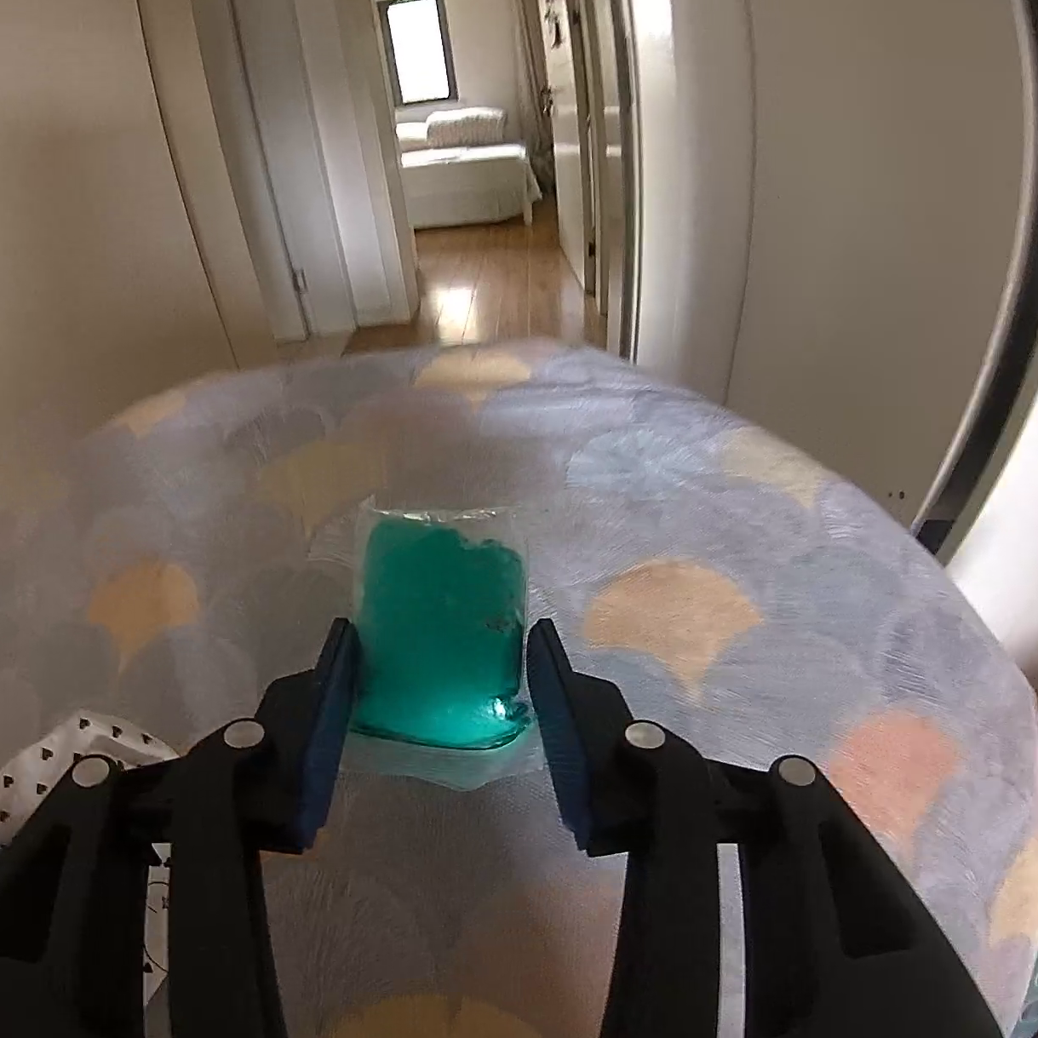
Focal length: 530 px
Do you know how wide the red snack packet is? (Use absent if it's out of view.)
absent
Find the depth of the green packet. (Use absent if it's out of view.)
4.6 inches or so.
